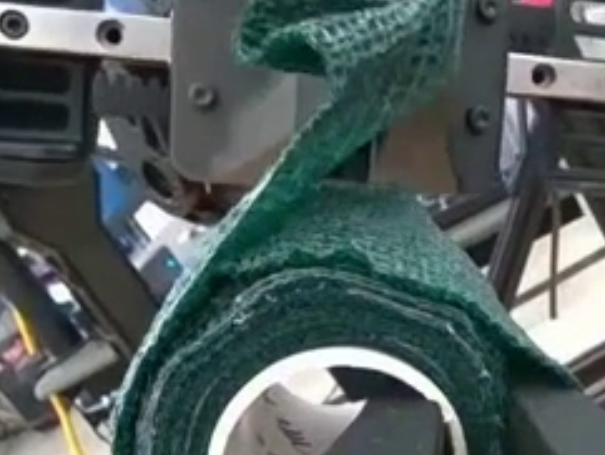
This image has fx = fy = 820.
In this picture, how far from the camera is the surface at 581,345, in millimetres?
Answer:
approx. 770 mm
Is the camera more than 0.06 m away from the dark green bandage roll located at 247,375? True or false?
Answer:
true
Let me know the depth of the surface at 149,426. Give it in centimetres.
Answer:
approx. 10.2 cm
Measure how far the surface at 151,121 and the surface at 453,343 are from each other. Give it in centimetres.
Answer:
approx. 12.5 cm
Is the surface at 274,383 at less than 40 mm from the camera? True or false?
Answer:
false
